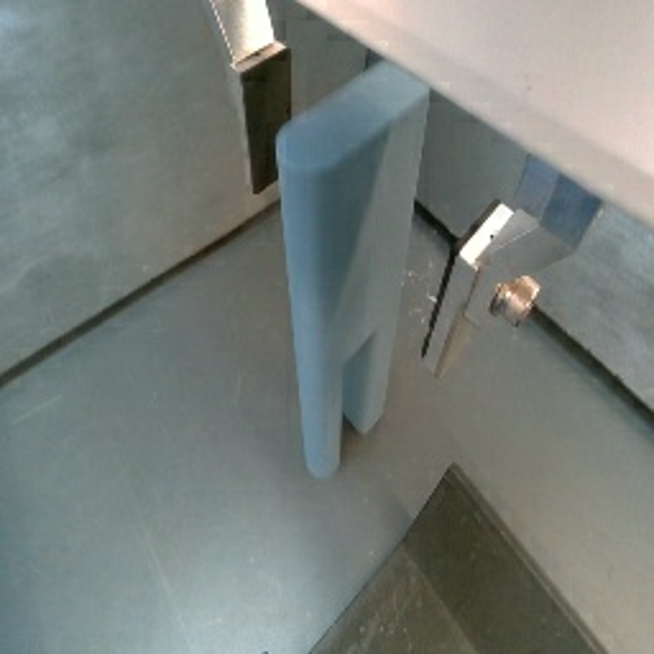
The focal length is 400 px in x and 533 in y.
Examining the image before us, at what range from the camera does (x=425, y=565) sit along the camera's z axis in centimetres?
19.0

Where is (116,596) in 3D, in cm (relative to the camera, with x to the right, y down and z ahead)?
(-10.0, 9.9, 19.5)

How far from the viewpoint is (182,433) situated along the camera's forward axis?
0.776ft

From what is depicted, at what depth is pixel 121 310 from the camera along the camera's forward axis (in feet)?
0.925

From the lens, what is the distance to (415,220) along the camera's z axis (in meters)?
0.319

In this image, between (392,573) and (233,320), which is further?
(233,320)

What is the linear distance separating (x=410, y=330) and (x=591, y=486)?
120 millimetres

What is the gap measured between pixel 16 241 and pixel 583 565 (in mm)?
350

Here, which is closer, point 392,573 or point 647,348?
point 392,573

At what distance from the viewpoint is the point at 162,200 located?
0.933ft

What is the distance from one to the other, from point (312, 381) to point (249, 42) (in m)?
0.095

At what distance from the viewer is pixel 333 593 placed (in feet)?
0.636

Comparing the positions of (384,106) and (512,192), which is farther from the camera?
(512,192)

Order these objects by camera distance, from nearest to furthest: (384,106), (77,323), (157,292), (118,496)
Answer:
(384,106) → (118,496) → (77,323) → (157,292)

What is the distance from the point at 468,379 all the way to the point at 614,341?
85 mm

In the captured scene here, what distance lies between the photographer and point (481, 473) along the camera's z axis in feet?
0.722

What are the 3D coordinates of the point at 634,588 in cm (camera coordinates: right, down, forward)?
(15.2, 9.4, 19.1)

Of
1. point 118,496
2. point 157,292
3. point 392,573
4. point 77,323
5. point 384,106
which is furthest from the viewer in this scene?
point 157,292

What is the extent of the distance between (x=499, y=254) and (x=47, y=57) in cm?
28.8

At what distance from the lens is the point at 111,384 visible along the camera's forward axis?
0.831 feet

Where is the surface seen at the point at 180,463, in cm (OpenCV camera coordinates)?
(-7.9, 5.7, 22.8)

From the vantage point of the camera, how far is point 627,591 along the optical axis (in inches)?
7.52

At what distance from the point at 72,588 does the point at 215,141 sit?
0.757ft
